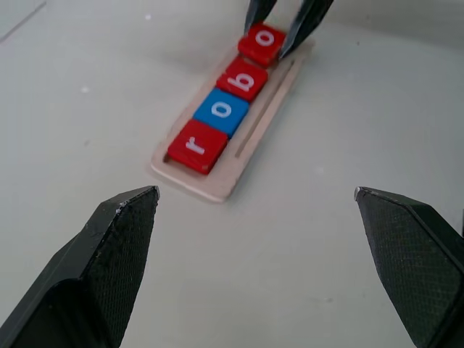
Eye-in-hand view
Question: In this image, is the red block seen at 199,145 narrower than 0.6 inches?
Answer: No

